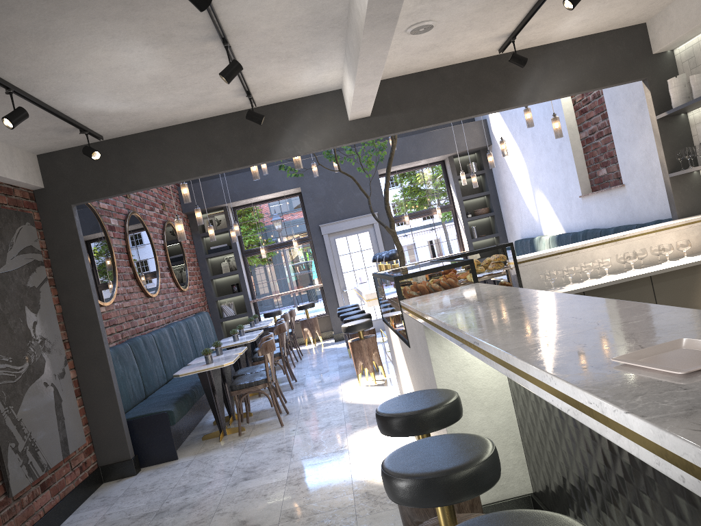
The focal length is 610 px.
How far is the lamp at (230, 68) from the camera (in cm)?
382.3
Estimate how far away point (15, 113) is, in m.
3.725
